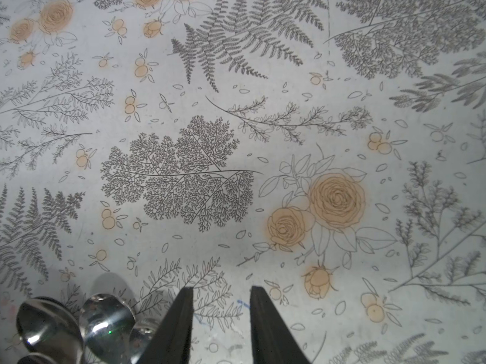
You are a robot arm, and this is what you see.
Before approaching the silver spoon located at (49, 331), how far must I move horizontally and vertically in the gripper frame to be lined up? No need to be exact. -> It's 12 centimeters left and 6 centimeters down.
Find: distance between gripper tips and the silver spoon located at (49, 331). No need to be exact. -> 14 centimeters, roughly.
